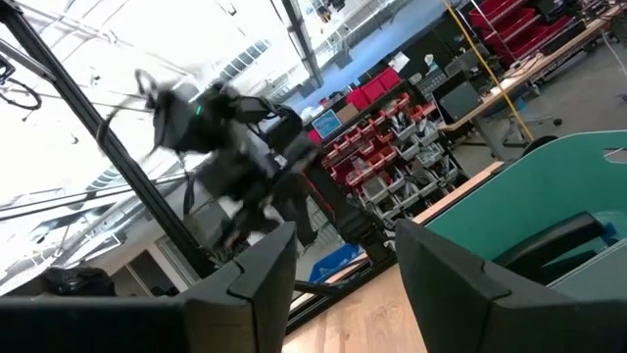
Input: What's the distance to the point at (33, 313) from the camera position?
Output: ~0.03 meters.
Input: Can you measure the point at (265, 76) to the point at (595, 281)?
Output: ~4.67 meters.
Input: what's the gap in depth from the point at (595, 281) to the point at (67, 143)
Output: ~3.09 meters.
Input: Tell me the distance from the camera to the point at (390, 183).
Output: ~2.35 meters.
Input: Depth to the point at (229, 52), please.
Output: ~4.02 meters.
